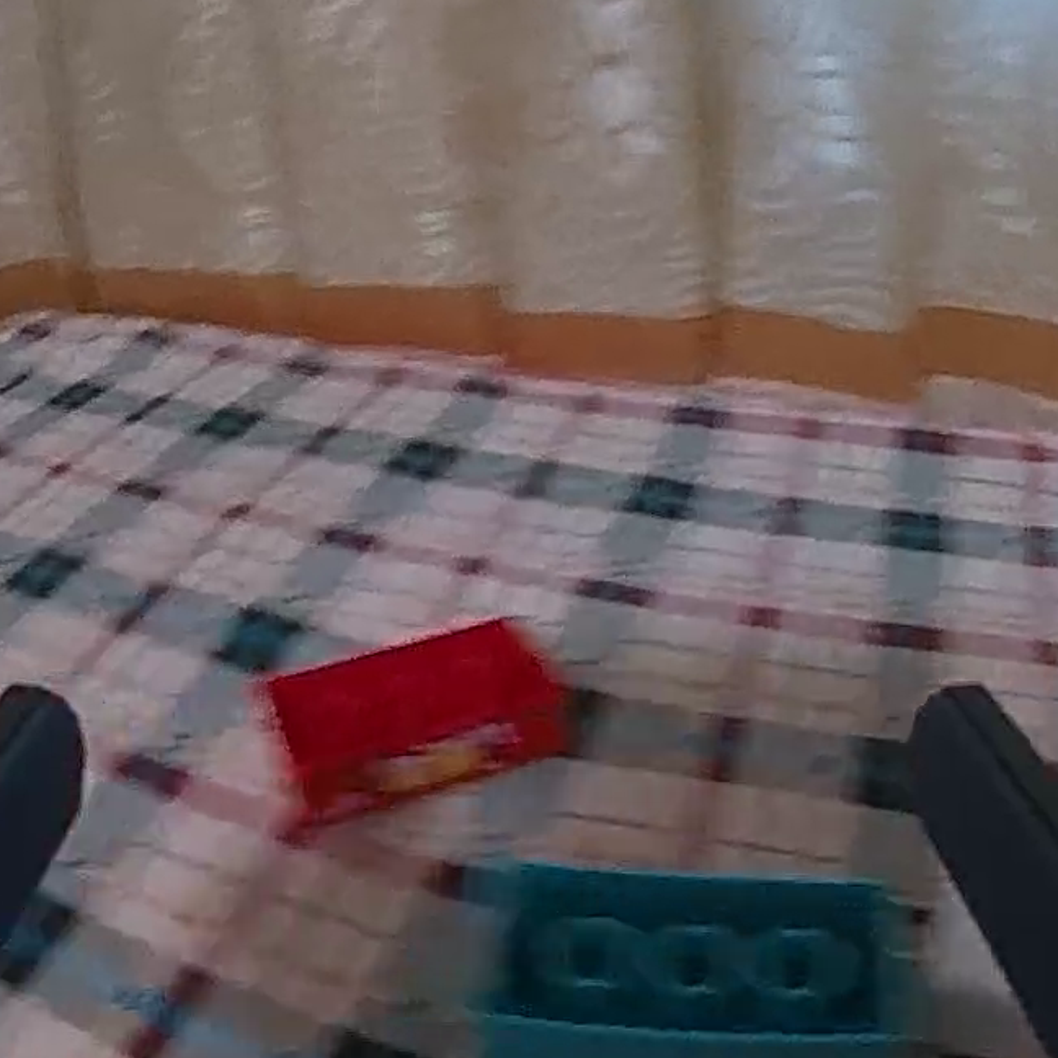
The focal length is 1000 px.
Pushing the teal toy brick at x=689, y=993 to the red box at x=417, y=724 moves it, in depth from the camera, farther
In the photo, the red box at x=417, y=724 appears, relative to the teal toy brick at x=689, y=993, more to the left.
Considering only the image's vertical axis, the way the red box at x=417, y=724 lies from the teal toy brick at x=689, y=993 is up.
